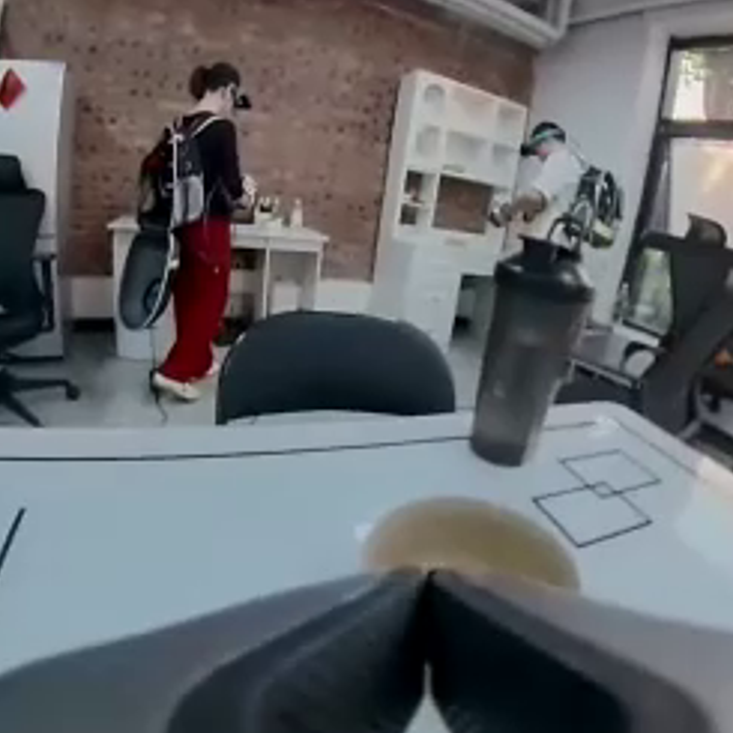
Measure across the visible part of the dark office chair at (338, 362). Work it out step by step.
Physical size ≈ 42.2 cm
Edge pixels: (220, 368), (444, 358)
Size in the image = √((444 - 220)² + (368 - 358)²) = 224 px
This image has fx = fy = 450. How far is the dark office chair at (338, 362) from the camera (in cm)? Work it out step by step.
Depth = focal length × physical size / size in the image = 450 × 42.2 / 224 = 84.8 cm
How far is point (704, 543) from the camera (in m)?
0.347
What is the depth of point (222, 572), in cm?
25.8
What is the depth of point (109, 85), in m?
2.201
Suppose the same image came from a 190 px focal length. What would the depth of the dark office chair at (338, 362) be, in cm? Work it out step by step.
Depth = focal length × physical size / size in the image = 190 × 42.2 / 224 = 35.8 cm
